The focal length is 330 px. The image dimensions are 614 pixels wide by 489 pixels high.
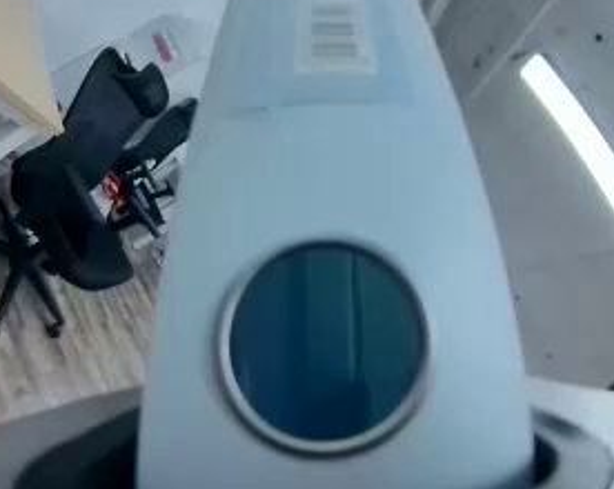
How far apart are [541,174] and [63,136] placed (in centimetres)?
423.6

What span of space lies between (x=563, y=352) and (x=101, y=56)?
587.1cm

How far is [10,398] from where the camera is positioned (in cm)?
102.1

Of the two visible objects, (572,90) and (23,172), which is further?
(572,90)

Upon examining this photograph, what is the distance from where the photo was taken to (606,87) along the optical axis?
6.330 feet

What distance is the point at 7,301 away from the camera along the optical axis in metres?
1.116

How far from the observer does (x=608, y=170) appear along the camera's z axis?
158.1 cm

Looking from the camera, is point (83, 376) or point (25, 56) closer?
point (25, 56)

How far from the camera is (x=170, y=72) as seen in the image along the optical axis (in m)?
1.824

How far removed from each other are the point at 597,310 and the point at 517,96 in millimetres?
2644

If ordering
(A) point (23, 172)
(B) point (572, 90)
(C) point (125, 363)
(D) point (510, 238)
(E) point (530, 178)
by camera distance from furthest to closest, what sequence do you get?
(D) point (510, 238)
(E) point (530, 178)
(C) point (125, 363)
(B) point (572, 90)
(A) point (23, 172)

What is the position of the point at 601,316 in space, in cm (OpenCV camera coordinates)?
(343.9, 92.2, 320.5)

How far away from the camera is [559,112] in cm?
169.6

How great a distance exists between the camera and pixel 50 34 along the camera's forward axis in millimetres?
1312

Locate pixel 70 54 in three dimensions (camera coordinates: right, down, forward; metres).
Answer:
(-1.378, -1.075, 1.512)

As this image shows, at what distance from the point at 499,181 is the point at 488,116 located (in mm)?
883

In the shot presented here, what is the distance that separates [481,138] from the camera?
3.914 meters

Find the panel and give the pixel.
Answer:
(328, 92)
